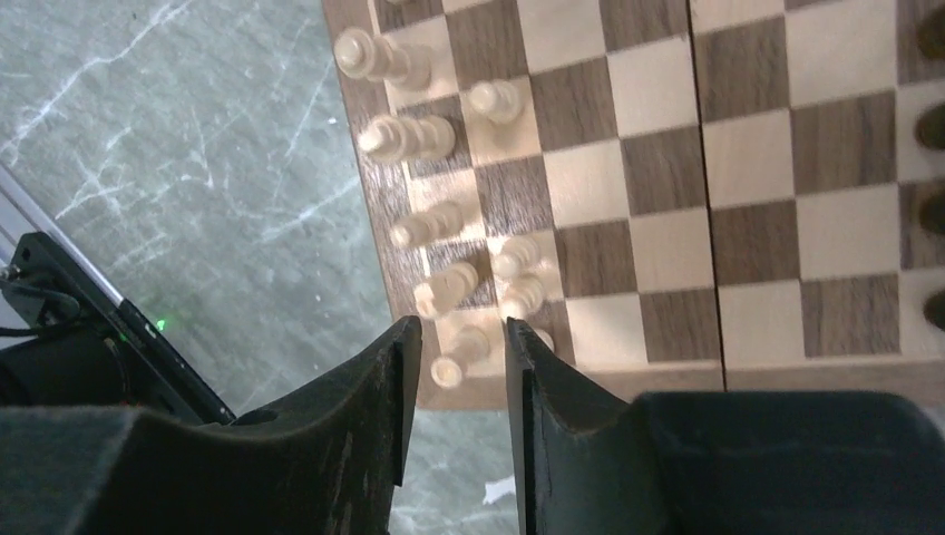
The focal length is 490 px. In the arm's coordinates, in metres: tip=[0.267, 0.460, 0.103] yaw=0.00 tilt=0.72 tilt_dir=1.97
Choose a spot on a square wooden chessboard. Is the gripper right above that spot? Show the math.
Square wooden chessboard: at (710, 169)
Spot straight below the gripper: (516, 278)
Offset right in the picture: about 0.072 m
Offset up in the picture: about 0.046 m
Picture right, in the arm's axes = (cos(yaw), sin(yaw)) = (cos(0.00), sin(0.00)) = (1.000, 0.000)
Picture up, in the arm's axes = (-sin(yaw), cos(yaw)) = (0.000, 1.000)
Move = offset right * picture right + offset up * picture up = 0.072 * (1.000, 0.000) + 0.046 * (0.000, 1.000) = (0.072, 0.046) m
New position = tip + move = (0.267, 0.460) + (0.072, 0.046) = (0.339, 0.506) m
Distance to move = sqrt(0.072^2 + 0.046^2) = 0.085 m
Lined up (within 0.02 m)? 0.085 >= 0.02, so no
